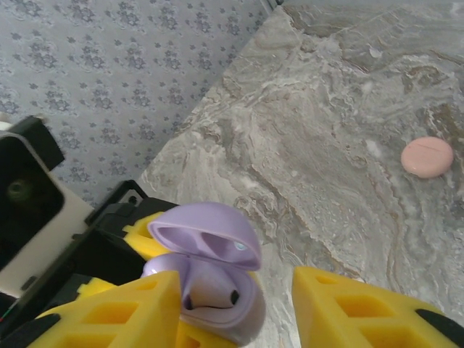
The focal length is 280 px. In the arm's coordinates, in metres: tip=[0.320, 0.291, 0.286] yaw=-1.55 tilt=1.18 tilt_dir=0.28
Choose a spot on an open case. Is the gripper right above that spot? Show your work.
Open case: pixel (217, 289)
Going straight down, the gripper lands at: (245, 285)
Offset right in the image ≈ -0.008 m
Offset up in the image ≈ -0.001 m
Image right, in the arm's axes = (cos(yaw), sin(yaw)) = (cos(-1.55), sin(-1.55)) = (0.021, -1.000)
Image up, in the arm's axes = (-sin(yaw), cos(yaw)) = (1.000, 0.021)
Move = offset right × image right + offset up × image up = -0.008 × (0.021, -1.000) + (-0.001) × (1.000, 0.021) = (-0.001, 0.008) m
Goal = tip + move = (0.320, 0.291) + (-0.001, 0.008) = (0.319, 0.299) m
Length of the move = √((-0.001)² + 0.008²) = 0.008 m
Lined up (within 0.02 m)? 0.008 < 0.02, so yes
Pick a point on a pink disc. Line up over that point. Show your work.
Pink disc: pixel (428, 156)
Going straight down, the gripper lands at: (245, 285)
Offset right in the image ≈ 0.106 m
Offset up in the image ≈ 0.175 m
Image right, in the arm's axes = (cos(yaw), sin(yaw)) = (cos(-1.55), sin(-1.55)) = (0.021, -1.000)
Image up, in the arm's axes = (-sin(yaw), cos(yaw)) = (1.000, 0.021)
Move = offset right × image right + offset up × image up = 0.106 × (0.021, -1.000) + 0.175 × (1.000, 0.021) = (0.177, -0.102) m
Goal = tip + move = (0.320, 0.291) + (0.177, -0.102) = (0.497, 0.189) m
Length of the move = √(0.177² + (-0.102)²) = 0.204 m
Lined up before the move (within 0.02 m)? 0.204 ≥ 0.02, so no
